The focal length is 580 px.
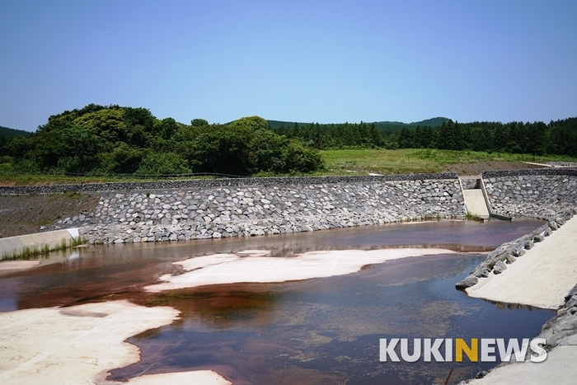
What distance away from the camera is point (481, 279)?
22688 millimetres

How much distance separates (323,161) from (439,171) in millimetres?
12922

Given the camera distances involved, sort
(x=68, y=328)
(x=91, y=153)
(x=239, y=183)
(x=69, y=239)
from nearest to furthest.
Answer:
(x=68, y=328), (x=69, y=239), (x=239, y=183), (x=91, y=153)

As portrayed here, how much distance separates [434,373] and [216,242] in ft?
81.5

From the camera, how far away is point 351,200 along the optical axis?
46.9 m

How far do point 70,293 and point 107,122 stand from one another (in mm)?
47537

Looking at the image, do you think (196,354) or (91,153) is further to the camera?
(91,153)

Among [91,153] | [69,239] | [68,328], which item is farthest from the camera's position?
[91,153]

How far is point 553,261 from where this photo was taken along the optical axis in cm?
2294

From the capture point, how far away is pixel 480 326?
17.2 meters

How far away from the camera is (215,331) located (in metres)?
18.2

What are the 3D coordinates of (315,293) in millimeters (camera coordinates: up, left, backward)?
(-3950, -1044, -22469)

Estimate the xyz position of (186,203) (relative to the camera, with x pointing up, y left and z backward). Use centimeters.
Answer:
(-78, 740, -4194)

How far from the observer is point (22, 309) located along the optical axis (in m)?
21.8

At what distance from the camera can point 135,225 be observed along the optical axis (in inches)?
1561

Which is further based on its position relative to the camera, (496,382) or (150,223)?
(150,223)

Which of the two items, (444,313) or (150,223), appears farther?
(150,223)

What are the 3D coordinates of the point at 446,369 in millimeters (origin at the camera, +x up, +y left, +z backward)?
(-4300, -3830, -13992)

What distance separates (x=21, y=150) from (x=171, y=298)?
4864 cm

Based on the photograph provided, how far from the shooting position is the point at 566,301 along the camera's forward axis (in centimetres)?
1797

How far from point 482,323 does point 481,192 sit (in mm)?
35792

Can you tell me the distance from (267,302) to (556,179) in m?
37.7

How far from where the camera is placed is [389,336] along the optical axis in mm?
16781
